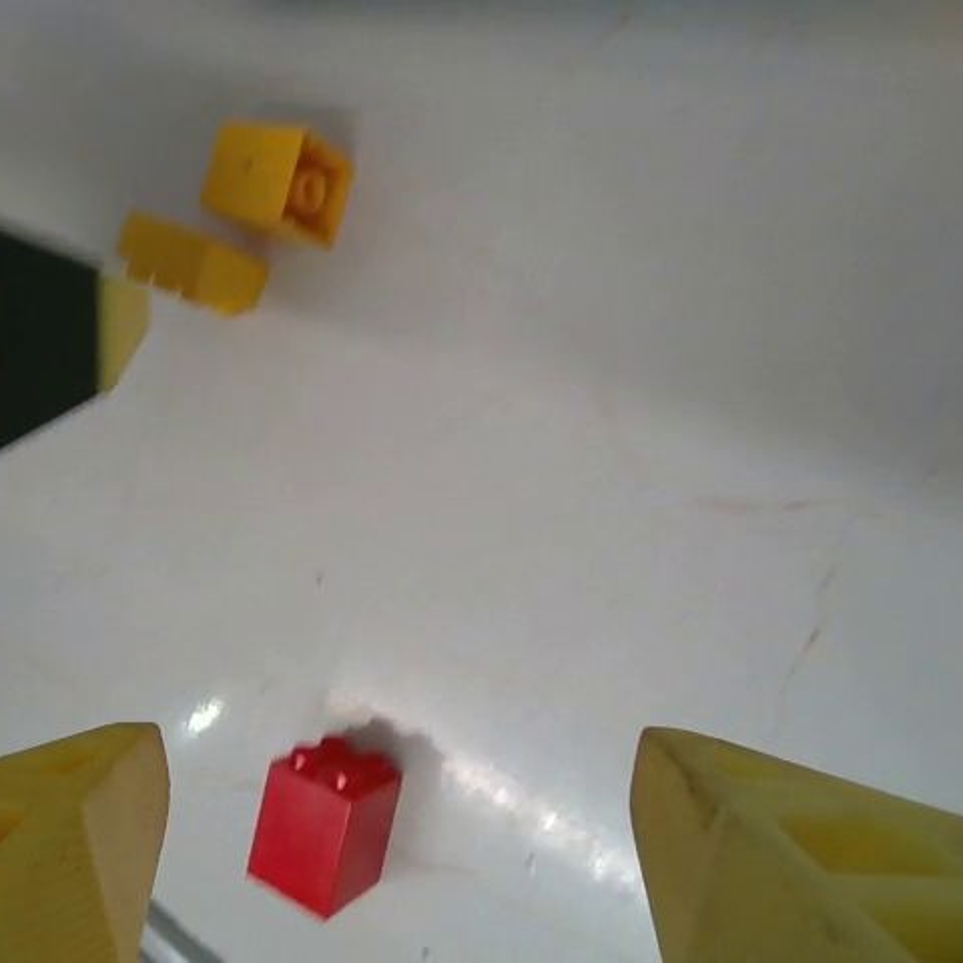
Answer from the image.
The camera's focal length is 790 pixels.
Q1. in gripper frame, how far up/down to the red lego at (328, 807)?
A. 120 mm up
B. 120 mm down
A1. B

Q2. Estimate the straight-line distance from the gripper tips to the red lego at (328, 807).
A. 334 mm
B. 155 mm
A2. B

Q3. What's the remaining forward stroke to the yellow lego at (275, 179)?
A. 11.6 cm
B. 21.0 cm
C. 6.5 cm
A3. B

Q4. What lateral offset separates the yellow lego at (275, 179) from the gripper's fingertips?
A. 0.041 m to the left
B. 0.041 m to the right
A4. A

